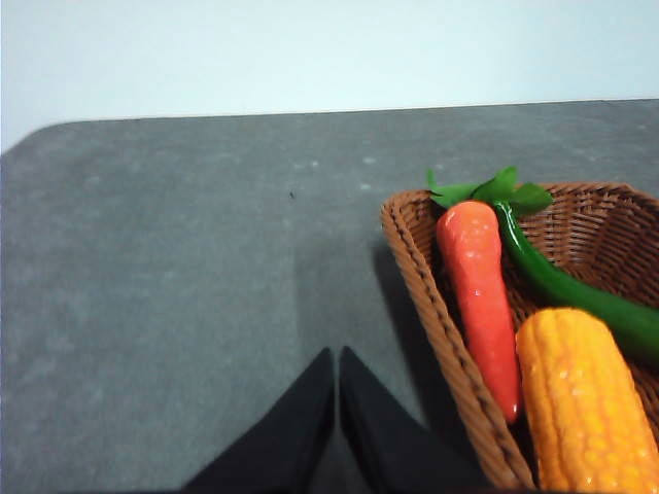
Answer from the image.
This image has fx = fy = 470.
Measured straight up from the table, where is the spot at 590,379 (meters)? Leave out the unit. 0.061
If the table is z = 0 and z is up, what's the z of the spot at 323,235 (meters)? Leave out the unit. 0.000
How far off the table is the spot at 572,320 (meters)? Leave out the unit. 0.061
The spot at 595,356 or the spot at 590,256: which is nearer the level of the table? spot at 590,256
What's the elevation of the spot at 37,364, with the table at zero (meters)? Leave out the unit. 0.000
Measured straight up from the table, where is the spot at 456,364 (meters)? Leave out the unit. 0.065
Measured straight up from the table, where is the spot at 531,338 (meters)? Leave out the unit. 0.052
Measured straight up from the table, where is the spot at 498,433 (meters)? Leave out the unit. 0.061
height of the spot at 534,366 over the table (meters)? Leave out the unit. 0.051
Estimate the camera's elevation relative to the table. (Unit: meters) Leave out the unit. 0.213
